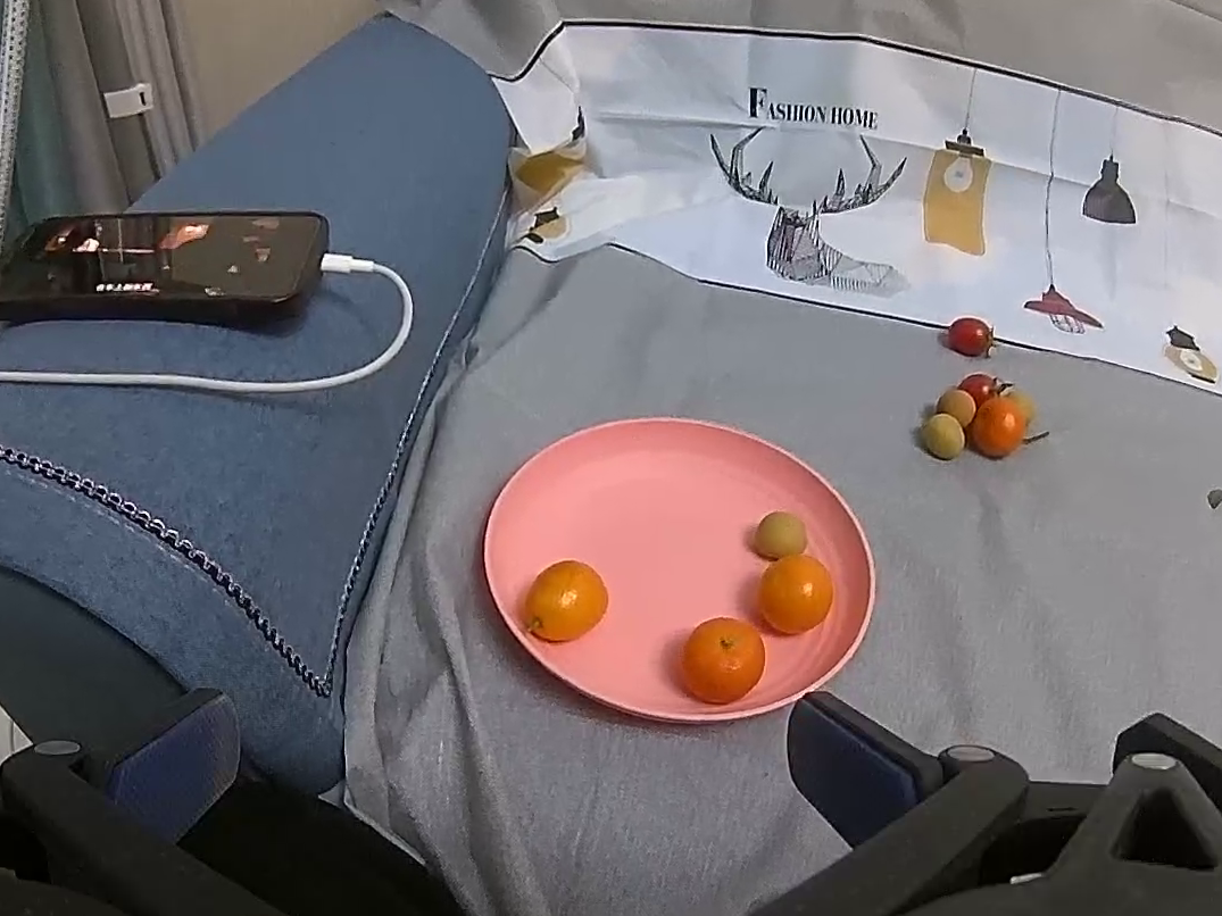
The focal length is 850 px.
<question>What displacement of the blue cushion located at (215,526), in camera-frame left/right, up/down and forward/back, would make it coincide with the cherry tomato located at (967,336)? Round it.</question>
<answer>right: 0.45 m; up: 0.13 m; forward: 0.28 m</answer>
<question>With respect to the picture, does the pink plate located at (657,500) head down or up to reach the cherry tomato located at (967,336)?</question>
<answer>up</answer>
<question>The pink plate located at (657,500) doesn't move. Which direction in the frame, up or down, does the phone located at (152,265) have to travel to reach it?</question>
<answer>down</answer>
<question>Across the image, toward the cherry tomato located at (967,336), which way does the small yellow-green round fruit located at (778,536) need to go? Left or right?</question>
<answer>right</answer>
<question>is the pink plate located at (657,500) narrow enough for a gripper opening of 0.28 m?</question>
<answer>yes</answer>
<question>Is the phone located at (152,265) positioned on the right or on the left of the cherry tomato located at (967,336), as seen in the image?</question>
<answer>left</answer>
